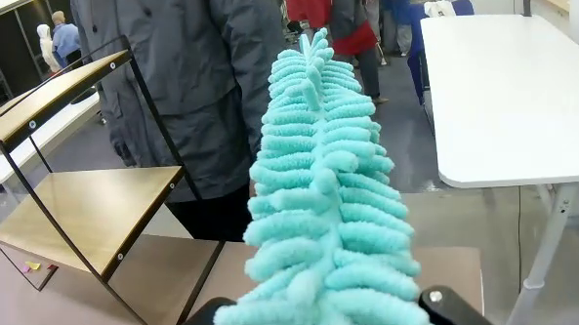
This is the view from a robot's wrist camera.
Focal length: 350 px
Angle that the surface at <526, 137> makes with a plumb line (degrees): 88
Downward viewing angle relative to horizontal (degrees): 32
